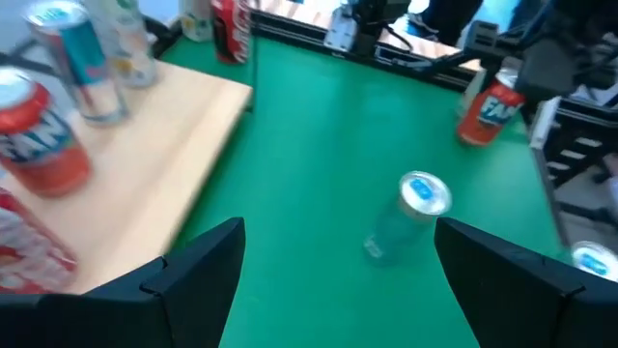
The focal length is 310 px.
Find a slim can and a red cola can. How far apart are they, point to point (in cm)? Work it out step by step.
Slim can: at (56, 18), depth: about 30.5 cm
Red cola can: at (228, 54), depth: about 59.1 cm
Difference across the image: about 12.1 cm
Depth difference = 59.1 - 30.5 = 28.6 cm
Distance = sqrt(difference across the image^2 + depth difference^2) = sqrt(12.1^2 + 28.6^2) = 31.1 cm
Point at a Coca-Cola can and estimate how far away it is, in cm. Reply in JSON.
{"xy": [37, 260], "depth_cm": 23.6}
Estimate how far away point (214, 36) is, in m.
0.575
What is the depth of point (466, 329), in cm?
37.7
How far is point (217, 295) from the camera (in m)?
0.084
